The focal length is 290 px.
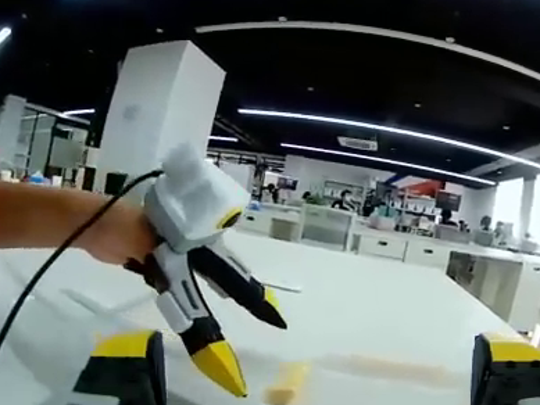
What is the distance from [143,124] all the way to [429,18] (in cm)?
323.0

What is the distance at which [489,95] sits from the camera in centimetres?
272.9

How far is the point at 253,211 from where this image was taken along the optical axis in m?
2.683

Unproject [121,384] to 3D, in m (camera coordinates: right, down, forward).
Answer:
(-0.048, 0.054, 0.069)

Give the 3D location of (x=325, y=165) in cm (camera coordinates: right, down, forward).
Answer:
(97.1, -65.4, 507.6)

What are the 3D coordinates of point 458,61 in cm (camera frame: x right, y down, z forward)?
(195.7, -156.9, 240.2)

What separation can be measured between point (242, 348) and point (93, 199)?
22.7 centimetres

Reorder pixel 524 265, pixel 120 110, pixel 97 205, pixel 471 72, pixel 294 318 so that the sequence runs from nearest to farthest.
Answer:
pixel 97 205 → pixel 294 318 → pixel 524 265 → pixel 471 72 → pixel 120 110

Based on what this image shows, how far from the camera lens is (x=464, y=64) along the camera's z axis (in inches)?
94.48

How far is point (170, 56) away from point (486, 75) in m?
3.741

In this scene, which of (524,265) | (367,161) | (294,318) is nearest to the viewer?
(294,318)

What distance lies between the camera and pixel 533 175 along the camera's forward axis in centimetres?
391.4

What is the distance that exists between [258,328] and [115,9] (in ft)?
12.418

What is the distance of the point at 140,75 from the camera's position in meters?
3.269

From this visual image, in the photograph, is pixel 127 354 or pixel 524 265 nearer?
pixel 127 354

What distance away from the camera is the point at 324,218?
234.1 cm

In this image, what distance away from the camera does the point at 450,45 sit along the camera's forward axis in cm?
210.6

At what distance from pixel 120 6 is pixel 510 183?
6.767 m

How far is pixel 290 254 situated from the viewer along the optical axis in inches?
36.68

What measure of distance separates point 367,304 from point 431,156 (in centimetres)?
493.5

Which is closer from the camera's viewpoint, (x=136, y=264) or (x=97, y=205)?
(x=97, y=205)

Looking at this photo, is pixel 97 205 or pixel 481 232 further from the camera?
pixel 481 232

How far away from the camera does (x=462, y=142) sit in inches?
168.19
